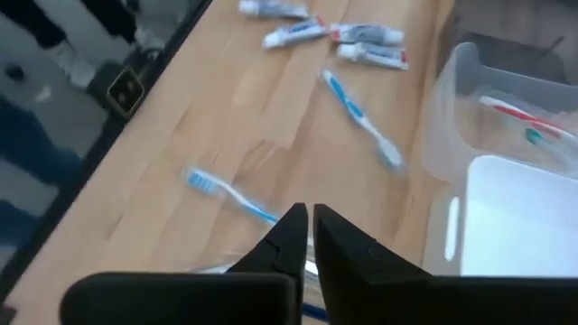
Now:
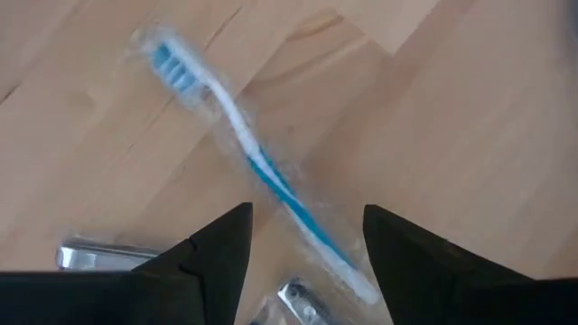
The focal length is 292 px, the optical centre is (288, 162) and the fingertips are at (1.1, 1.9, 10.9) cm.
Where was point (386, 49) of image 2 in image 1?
[286, 147]
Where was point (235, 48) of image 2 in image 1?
[225, 165]
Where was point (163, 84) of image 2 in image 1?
[198, 189]
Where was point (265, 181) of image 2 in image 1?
[257, 213]
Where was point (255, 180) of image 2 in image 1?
[251, 214]
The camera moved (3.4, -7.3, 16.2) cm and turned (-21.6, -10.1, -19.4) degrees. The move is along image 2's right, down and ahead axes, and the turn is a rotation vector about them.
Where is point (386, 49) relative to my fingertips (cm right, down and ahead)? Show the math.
Same point in image 1: (286, 147)
Lens distortion: small
With the camera's turn undone = (286, 147) rotated by (21.6, 10.1, 19.4) degrees = (366, 39)
Parallax in x = 366 - 386 = -20 px
Pixels from centre = 366 - 288 = 78 px
Depth = (focal length * move right - pixels from centre * move ahead) / parallax = (292 * 3.4 - 78 * 16.2) / (-20) = (992.8 - 1263.6) / (-20) = -270.8 / (-20) = 13.5 cm
Right of the camera = (x - centre x) * depth / focal length = (386 - 288) * 13.5 / 292 = 4.5 cm
Down from the camera = (y - centre y) * depth / focal length = (49 - 162) * 13.5 / 292 = -5.2 cm
Offset = (right, down, depth) - fingertips = (4.5, -5.2, 13.5) - (1.1, 1.9, 10.9) = (3.4, -7.1, 2.6) cm
Between the fingers? no
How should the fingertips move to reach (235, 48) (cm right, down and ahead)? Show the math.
Same point in image 1: (225, 165)
Lens distortion: small
With the camera's turn undone = (225, 165) rotated by (21.6, 10.1, 19.4) degrees = (296, 39)
Parallax in x = 296 - 235 = 61 px
Pixels from centre = 296 - 288 = 8 px
Depth = (focal length * move right - pixels from centre * move ahead) / parallax = (292 * 3.4 - 8 * 16.2) / 61 = (992.8 - 129.6) / 61 = 863.2 / 61 = 14.2 cm
Right of the camera = (x - centre x) * depth / focal length = (235 - 288) * 14.2 / 292 = -2.6 cm
Down from the camera = (y - centre y) * depth / focal length = (48 - 162) * 14.2 / 292 = -5.5 cm
Offset = (right, down, depth) - fingertips = (-2.6, -5.5, 14.2) - (1.1, 1.9, 10.9) = (-3.7, -7.4, 3.3) cm
Between the fingers? no
